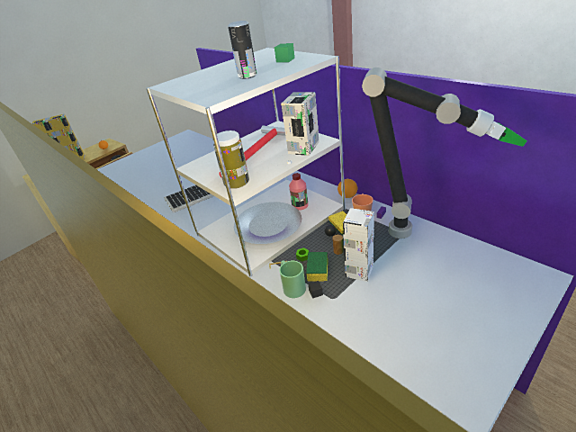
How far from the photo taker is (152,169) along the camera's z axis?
6.137 feet

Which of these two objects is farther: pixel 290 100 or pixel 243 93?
pixel 290 100

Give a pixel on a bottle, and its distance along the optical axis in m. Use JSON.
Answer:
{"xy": [298, 193], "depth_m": 1.356}

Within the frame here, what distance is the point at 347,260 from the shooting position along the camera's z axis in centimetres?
108.0

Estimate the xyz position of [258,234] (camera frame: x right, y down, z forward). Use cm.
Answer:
(-10.2, 6.4, 130.8)

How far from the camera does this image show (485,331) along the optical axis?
922 mm

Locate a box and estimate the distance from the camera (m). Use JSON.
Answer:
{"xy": [358, 244], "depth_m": 1.026}

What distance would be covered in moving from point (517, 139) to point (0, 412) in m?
2.509

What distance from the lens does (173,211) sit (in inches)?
59.97

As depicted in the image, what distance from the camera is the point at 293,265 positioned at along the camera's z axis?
3.597ft

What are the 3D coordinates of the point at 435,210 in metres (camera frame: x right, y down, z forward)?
(0.582, -0.023, 1.487)

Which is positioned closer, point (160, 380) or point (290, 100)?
point (290, 100)

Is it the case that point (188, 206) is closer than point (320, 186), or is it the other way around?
point (188, 206)

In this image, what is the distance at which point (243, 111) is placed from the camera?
208.6 cm

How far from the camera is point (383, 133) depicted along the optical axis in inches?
41.20

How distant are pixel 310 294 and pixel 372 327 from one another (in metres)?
0.197

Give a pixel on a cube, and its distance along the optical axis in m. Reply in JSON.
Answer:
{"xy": [284, 52], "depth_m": 1.083}

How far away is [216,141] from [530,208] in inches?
39.97

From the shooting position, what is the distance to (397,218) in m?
1.204

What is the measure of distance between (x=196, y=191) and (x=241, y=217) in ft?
1.091
